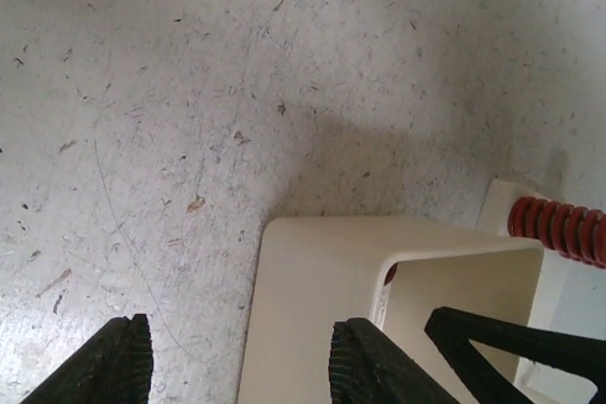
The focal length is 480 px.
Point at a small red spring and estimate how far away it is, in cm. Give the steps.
Location: (571, 231)
Edge pixels: (566, 256), (582, 207)
Size in the image = sqrt((582 - 566)^2 + (256 - 207)^2) = 52 px
Physical size ≈ 3.0 cm
Distance = focal length * physical size / size in the image = 480 * 3.0 / 52 = 27.7 cm
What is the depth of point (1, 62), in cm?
14.6
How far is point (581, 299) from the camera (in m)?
0.431
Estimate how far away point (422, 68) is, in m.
0.252
